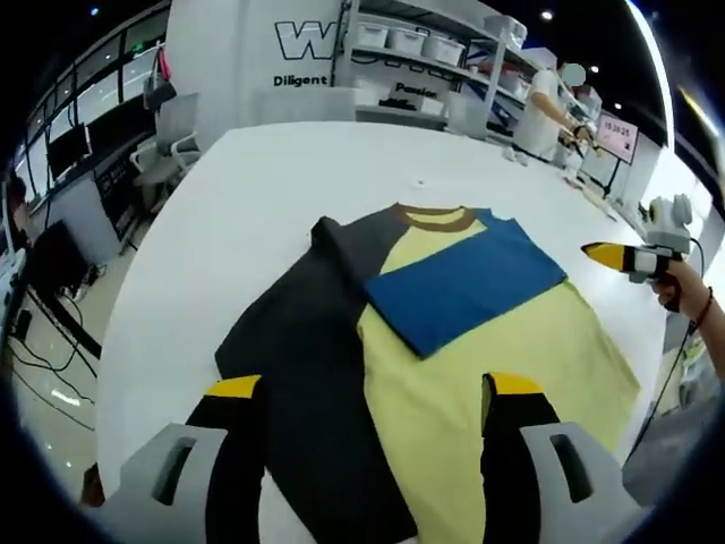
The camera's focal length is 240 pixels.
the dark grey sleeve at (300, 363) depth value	17 cm
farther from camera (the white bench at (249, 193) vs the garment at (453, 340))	The white bench
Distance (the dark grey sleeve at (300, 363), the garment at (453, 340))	13 cm
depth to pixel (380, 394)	16 cm
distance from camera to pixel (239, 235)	27 cm
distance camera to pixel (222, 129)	167 cm
